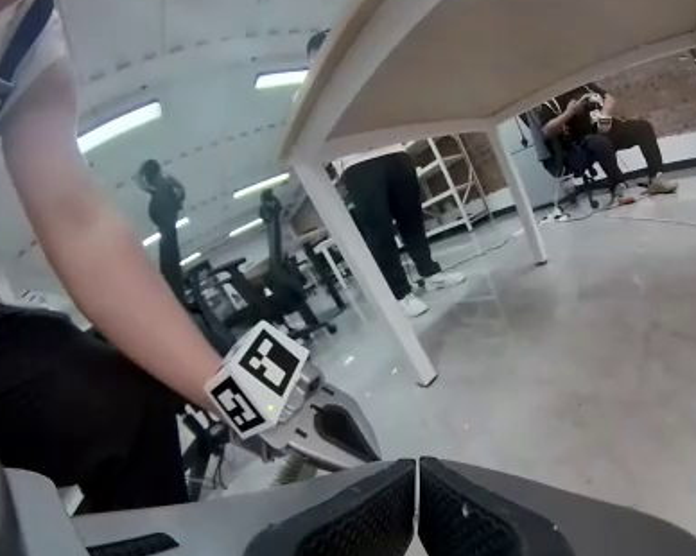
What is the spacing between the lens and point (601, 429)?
28.0 centimetres

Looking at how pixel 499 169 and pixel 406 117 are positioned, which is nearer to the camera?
pixel 406 117

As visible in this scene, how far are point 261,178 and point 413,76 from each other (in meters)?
5.63

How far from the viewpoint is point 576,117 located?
1.43m

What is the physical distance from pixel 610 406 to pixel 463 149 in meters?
3.82

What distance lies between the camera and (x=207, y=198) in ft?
16.91

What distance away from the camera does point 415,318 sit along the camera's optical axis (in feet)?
4.18

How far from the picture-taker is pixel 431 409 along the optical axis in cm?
59.5

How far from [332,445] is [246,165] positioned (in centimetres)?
539.5

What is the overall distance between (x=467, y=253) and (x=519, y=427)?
1.85 metres

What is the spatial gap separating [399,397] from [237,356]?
2.015ft

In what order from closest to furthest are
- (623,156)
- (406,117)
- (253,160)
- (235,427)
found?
1. (235,427)
2. (406,117)
3. (623,156)
4. (253,160)

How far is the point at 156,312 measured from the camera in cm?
27.6

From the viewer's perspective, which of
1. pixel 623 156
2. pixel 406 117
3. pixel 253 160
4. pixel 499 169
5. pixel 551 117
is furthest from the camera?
pixel 253 160

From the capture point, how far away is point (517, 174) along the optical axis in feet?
3.42

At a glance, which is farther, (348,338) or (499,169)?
(499,169)

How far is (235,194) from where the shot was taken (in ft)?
16.61

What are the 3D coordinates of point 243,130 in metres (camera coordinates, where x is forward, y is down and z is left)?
(3.829, -2.126, 1.544)

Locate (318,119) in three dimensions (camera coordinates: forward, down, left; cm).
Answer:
(51.2, -30.3, 6.5)

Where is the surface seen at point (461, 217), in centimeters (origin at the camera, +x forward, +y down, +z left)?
(346.9, -85.2, -148.9)

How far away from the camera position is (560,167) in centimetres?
168.5

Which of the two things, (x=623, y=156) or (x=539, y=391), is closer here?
(x=539, y=391)

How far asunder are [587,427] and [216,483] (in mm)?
1110
